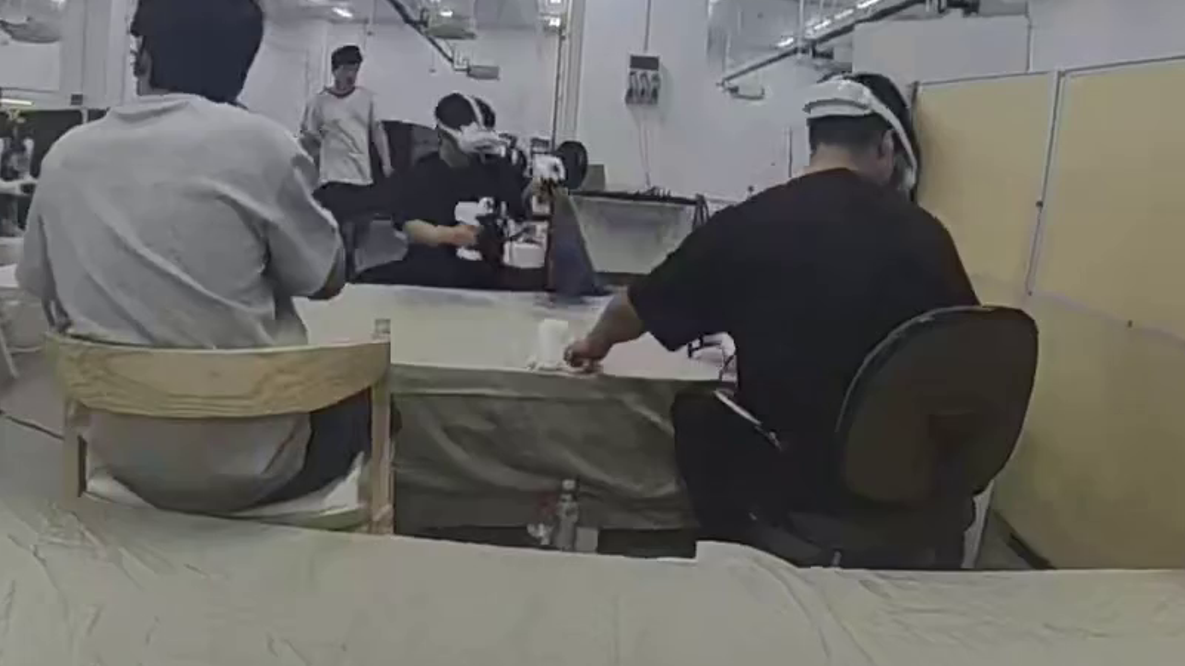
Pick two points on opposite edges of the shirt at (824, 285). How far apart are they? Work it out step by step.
Physical size ~ 45.9 cm
Endpoints: (737, 381), (907, 197)
Size in the image = sqrt((907 - 737)**2 + (381 - 197)**2) = 251 px
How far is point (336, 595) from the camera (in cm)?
90.0
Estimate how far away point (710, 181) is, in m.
6.612
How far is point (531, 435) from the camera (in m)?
1.949
